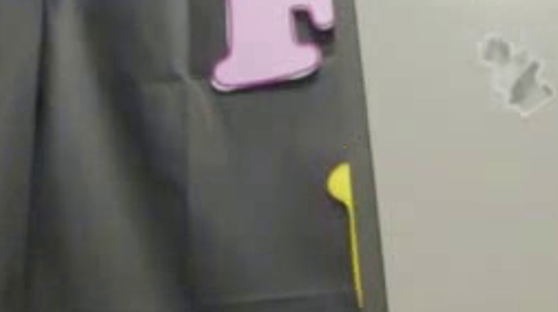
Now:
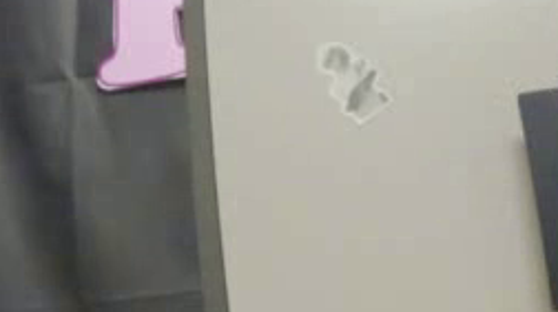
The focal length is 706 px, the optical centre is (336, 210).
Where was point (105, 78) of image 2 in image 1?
[219, 78]
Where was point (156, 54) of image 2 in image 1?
[273, 54]
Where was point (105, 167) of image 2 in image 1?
[221, 167]
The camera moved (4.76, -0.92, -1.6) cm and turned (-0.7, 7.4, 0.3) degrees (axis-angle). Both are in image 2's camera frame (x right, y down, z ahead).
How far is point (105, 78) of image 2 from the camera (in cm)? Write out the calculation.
Match in image 1: (219, 78)
Lens distortion: too large to triangulate
Estimated depth ≈ 111.1 cm
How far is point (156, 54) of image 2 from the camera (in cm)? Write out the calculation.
Match in image 1: (273, 54)
Lens distortion: too large to triangulate
Estimated depth ≈ 111.7 cm
